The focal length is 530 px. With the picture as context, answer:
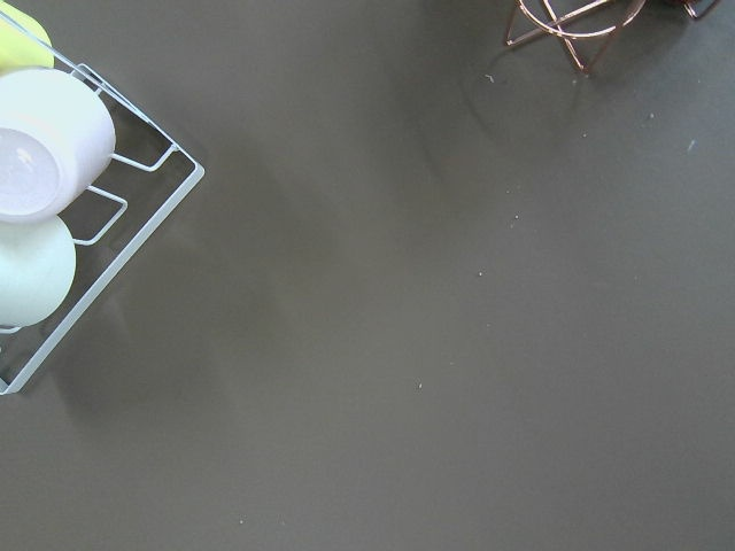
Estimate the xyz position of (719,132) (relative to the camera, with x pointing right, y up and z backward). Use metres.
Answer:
(0.249, 0.104, -0.376)

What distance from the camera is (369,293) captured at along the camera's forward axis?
390mm

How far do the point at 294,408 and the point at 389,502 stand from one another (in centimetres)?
9.5

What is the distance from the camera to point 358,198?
1.299ft

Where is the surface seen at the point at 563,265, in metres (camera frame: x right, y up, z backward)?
(0.138, 0.009, -0.379)

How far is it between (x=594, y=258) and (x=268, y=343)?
24.2 cm

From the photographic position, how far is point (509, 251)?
38.3 cm

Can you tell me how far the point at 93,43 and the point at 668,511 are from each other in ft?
1.803

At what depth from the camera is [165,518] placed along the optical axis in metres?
0.392

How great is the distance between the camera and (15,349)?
41.0 cm

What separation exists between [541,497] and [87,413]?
1.106ft

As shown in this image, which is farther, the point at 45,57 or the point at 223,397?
the point at 223,397

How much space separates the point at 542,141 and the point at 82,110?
299 millimetres

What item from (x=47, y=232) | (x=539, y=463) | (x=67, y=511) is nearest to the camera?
(x=47, y=232)

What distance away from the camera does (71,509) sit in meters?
0.399

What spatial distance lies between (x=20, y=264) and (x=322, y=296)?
18.8 cm

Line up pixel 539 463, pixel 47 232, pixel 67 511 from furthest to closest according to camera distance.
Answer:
pixel 67 511
pixel 539 463
pixel 47 232

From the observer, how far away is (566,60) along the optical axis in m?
0.390

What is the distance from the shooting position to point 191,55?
415mm

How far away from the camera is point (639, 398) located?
36.7 centimetres

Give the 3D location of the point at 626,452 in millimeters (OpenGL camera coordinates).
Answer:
(177, -120, -366)

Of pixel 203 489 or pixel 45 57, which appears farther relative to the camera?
pixel 203 489
